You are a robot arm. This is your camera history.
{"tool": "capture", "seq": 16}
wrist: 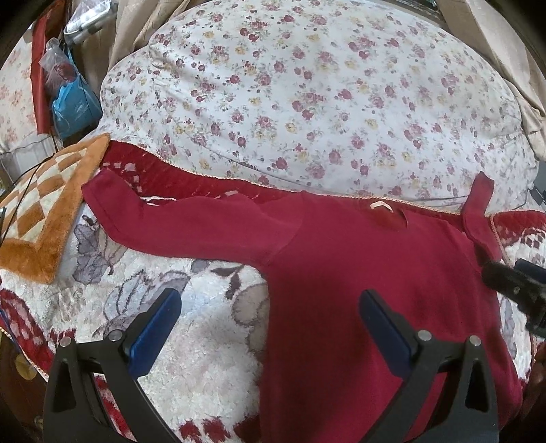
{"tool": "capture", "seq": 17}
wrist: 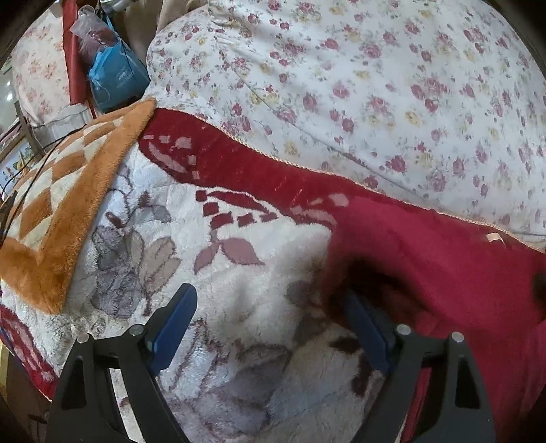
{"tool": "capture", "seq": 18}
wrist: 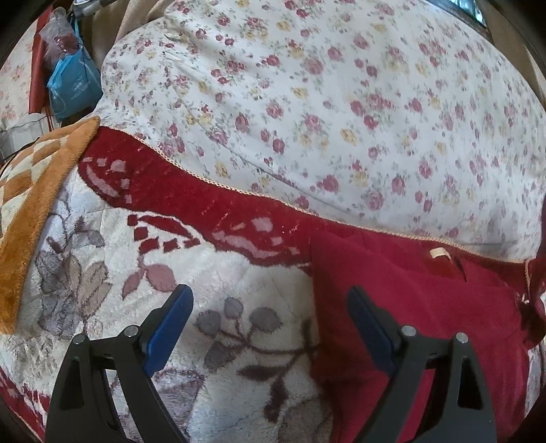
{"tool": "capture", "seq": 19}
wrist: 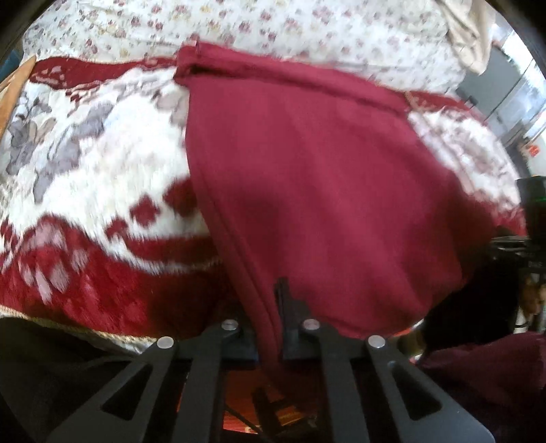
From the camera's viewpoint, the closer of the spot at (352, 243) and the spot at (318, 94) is the spot at (352, 243).
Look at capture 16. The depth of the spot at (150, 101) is 16 inches.
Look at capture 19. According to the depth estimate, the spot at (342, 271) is 5 inches from the camera.
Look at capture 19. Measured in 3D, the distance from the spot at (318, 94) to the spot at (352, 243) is 9 inches.
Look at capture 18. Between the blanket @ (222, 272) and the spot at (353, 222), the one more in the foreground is the blanket @ (222, 272).
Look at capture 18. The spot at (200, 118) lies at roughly 12 inches from the camera.
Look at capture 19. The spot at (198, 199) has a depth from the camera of 5 inches.
